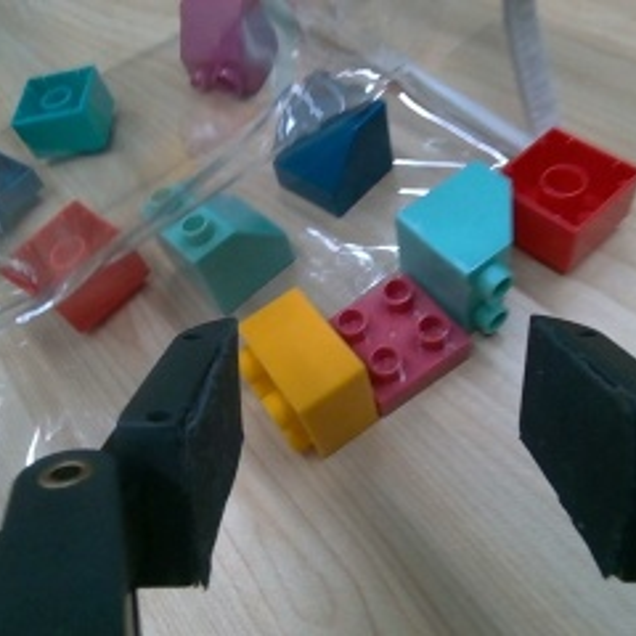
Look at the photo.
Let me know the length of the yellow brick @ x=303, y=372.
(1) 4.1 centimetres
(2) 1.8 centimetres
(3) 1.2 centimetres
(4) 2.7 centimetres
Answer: 1
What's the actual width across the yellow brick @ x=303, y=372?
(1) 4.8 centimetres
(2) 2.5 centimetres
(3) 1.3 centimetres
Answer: 2
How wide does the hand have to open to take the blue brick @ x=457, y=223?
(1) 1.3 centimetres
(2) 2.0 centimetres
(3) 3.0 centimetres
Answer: 3
